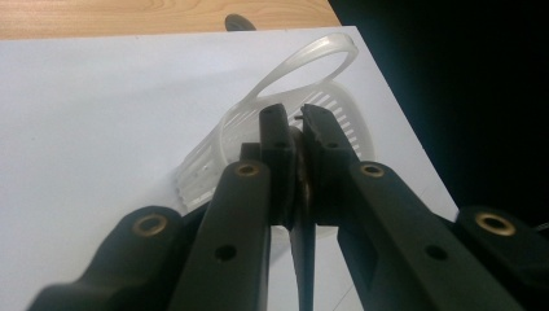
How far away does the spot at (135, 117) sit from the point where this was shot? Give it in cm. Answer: It's 21.6cm away.
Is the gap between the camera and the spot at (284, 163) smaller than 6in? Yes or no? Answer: yes
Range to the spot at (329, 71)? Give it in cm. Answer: Estimated at 39.9cm.
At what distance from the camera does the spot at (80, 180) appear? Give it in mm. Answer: I'd estimate 180mm.
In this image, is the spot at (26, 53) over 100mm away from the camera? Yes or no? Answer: yes
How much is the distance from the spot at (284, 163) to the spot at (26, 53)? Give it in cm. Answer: ~20.9cm
